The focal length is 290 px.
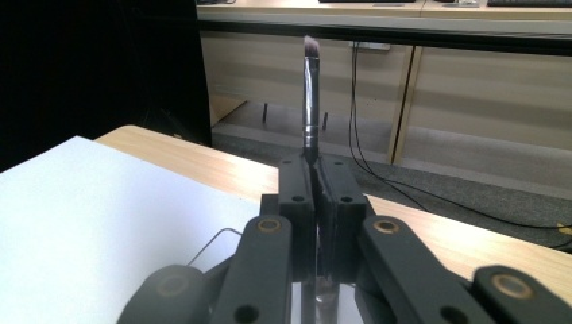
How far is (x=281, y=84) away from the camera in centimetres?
150.4

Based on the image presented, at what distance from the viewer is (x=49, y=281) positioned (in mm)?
302

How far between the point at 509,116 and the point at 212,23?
1.204m

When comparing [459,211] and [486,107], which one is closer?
[486,107]

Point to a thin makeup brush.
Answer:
(310,101)

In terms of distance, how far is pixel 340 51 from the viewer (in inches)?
50.56

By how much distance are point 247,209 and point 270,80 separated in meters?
1.240

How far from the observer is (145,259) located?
12.53 inches

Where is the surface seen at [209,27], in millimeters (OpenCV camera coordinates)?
(-280, -492, 1077)

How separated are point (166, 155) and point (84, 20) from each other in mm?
844

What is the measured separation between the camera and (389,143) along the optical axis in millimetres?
1472

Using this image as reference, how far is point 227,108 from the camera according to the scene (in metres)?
2.026

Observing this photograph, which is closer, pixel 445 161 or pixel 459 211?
pixel 459 211

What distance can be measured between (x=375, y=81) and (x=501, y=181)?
2.574 feet

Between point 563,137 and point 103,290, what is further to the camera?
point 563,137

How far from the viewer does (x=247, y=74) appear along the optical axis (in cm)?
155.7

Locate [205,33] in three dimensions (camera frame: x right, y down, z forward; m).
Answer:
(-0.414, -0.664, 1.514)

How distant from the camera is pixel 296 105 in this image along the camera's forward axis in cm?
154.1
